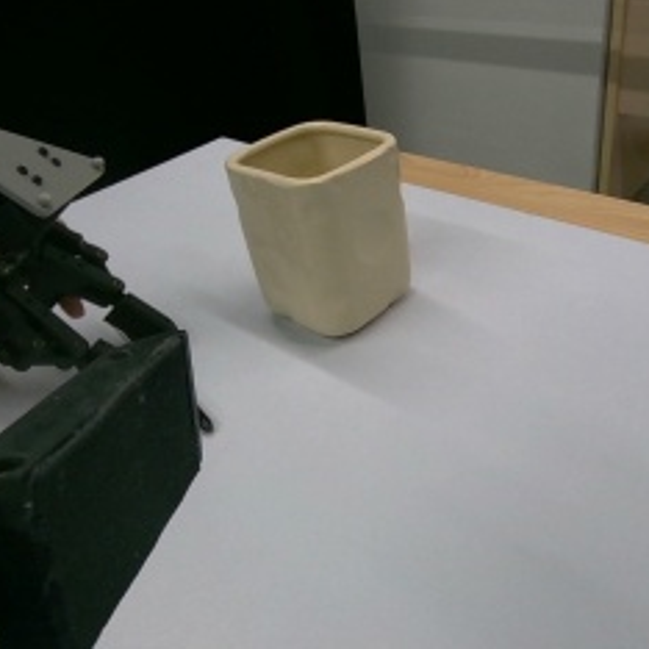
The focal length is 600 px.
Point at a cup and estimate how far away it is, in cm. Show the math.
Pixel: (325, 151)
Opposite edges: (302, 123), (356, 327)
Size in pixels = √((356 - 302)² + (327 - 123)²) = 211 px
Real size ≈ 13.4 cm
Depth = focal length · real size / size in pixels = 600 · 13.4 / 211 = 38.1 cm
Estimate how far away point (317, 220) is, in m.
0.319
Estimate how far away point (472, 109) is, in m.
1.625
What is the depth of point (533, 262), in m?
0.426
